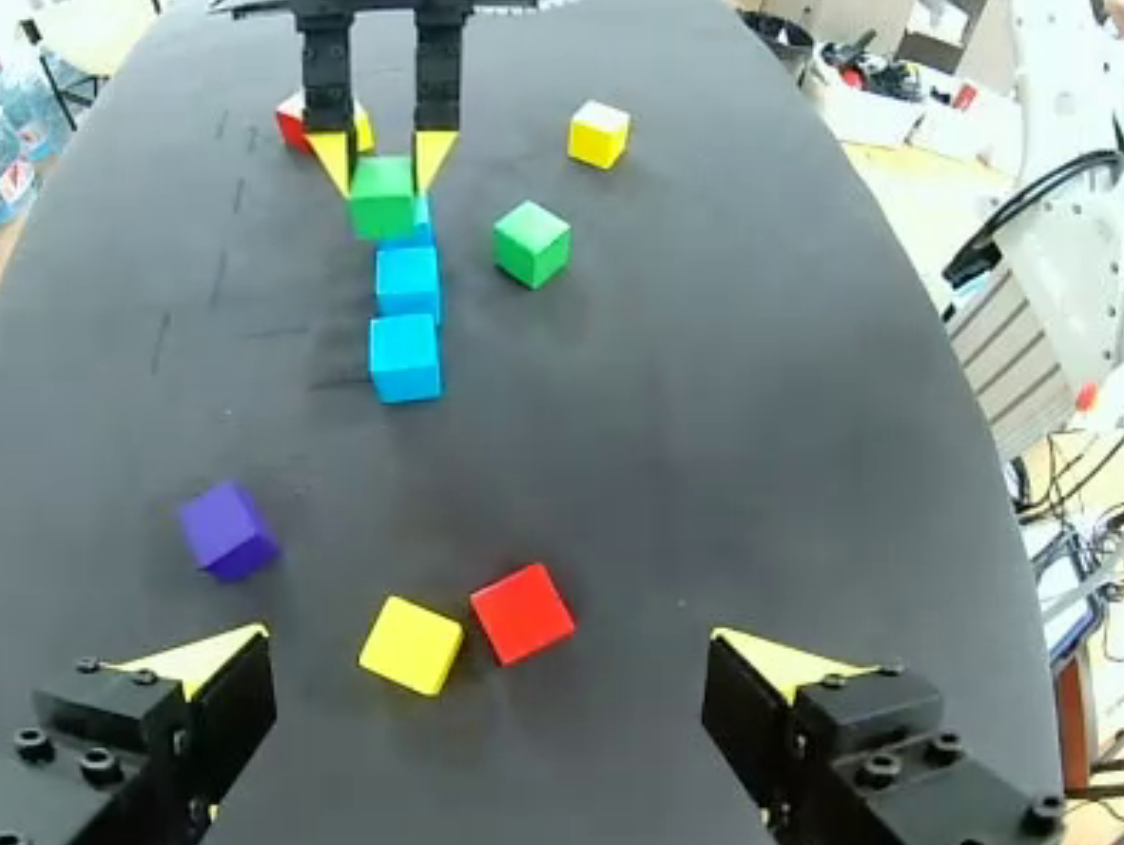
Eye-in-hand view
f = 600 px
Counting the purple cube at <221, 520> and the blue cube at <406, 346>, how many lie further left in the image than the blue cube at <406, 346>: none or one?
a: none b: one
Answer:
b
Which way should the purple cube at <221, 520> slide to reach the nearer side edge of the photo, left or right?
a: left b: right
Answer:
a
